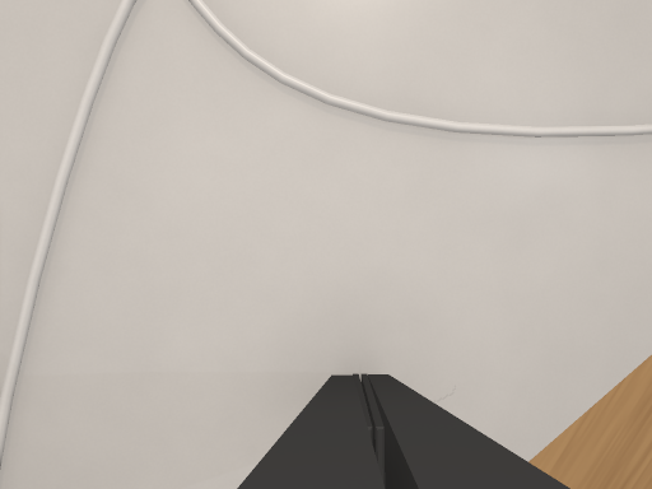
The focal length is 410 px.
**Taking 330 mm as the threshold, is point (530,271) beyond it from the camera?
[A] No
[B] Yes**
[A]

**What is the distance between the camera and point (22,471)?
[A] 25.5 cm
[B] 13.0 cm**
[B]

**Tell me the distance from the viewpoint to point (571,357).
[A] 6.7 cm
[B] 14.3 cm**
[B]

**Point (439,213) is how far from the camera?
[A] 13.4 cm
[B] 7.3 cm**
[A]

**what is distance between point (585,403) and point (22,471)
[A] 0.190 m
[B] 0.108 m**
[A]

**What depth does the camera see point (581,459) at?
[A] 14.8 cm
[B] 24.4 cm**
[A]

